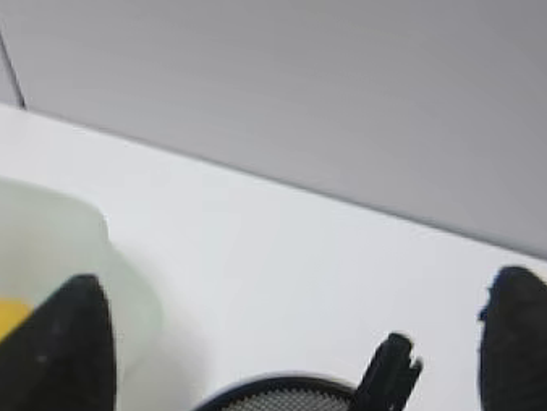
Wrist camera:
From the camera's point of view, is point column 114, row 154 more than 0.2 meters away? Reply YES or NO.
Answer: YES.
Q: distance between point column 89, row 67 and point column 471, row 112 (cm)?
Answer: 19.7 centimeters.
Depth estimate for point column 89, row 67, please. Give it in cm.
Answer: 40.9 centimeters.
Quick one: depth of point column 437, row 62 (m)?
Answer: 0.318 meters.
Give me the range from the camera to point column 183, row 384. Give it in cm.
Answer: 33.4 centimeters.
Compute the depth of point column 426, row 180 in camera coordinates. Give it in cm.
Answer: 36.7 centimeters.
